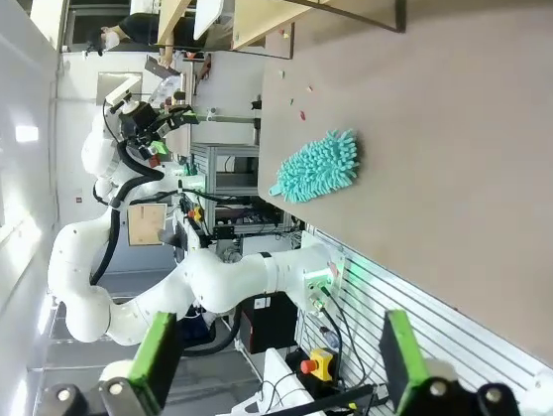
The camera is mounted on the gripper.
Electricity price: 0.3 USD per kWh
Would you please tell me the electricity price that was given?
0.3 USD per kWh
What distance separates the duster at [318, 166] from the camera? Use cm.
Approximately 70.5 cm.
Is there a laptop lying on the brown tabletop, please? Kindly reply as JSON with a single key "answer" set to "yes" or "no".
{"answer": "no"}
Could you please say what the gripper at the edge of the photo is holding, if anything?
Nothing; it's empty.
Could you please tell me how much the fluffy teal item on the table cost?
Sorry, the photo can't show that.
